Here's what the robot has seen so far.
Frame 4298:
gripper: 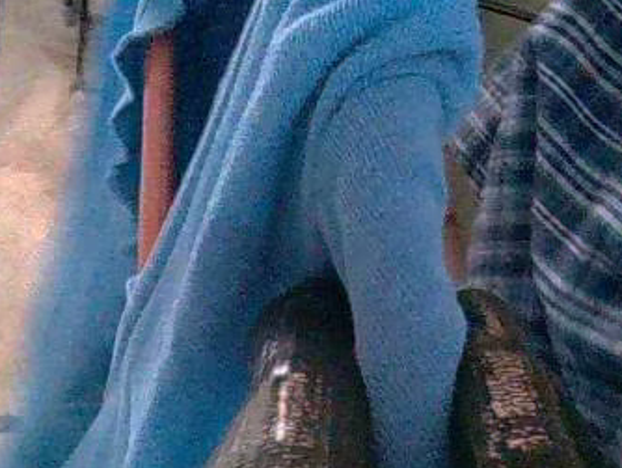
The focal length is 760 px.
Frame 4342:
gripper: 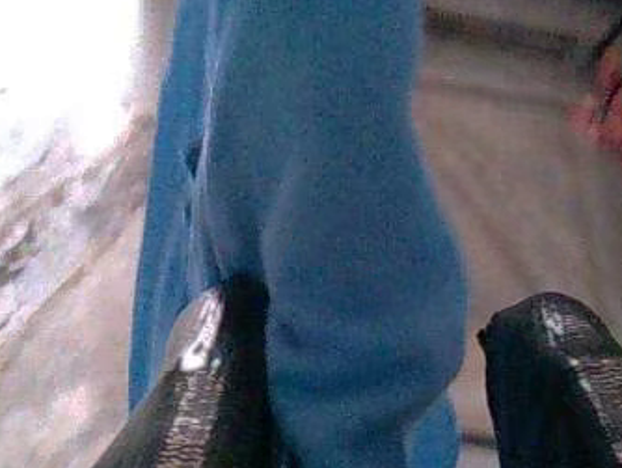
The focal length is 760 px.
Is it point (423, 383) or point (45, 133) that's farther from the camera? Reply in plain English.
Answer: The more distant is point (45, 133).
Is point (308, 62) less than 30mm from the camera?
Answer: no
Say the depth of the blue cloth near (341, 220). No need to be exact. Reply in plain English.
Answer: 71mm or so.
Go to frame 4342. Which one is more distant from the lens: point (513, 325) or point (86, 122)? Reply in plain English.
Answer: Point (86, 122) is the more distant one.
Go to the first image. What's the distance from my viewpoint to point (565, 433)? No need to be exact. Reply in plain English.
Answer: That's 62mm.
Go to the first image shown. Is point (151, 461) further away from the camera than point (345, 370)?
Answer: yes
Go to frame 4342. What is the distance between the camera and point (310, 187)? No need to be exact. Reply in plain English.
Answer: Roughly 70mm.
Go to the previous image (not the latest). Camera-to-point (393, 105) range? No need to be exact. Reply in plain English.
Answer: Approximately 78mm.
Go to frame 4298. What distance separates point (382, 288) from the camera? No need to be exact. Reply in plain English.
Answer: About 71mm from the camera.
